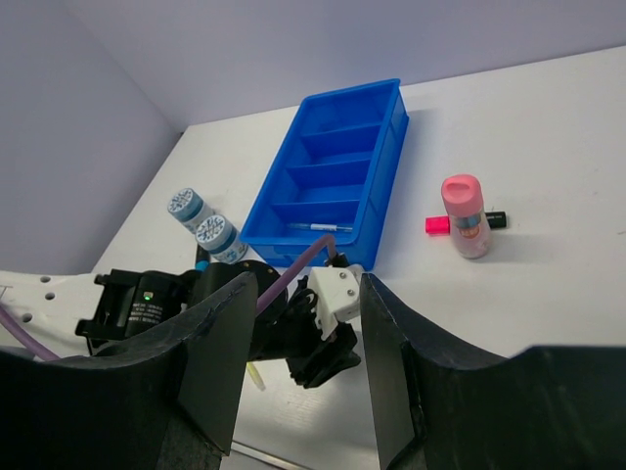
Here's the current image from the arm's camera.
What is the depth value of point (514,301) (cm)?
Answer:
The depth is 44.9 cm.
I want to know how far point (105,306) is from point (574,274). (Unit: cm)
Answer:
It comes to 48.7 cm.
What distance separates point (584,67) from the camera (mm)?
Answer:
618 mm or so.
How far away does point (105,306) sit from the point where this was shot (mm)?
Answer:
The depth is 315 mm.
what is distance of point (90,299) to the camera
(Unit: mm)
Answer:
Depth: 316 mm.
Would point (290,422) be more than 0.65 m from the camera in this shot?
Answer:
no
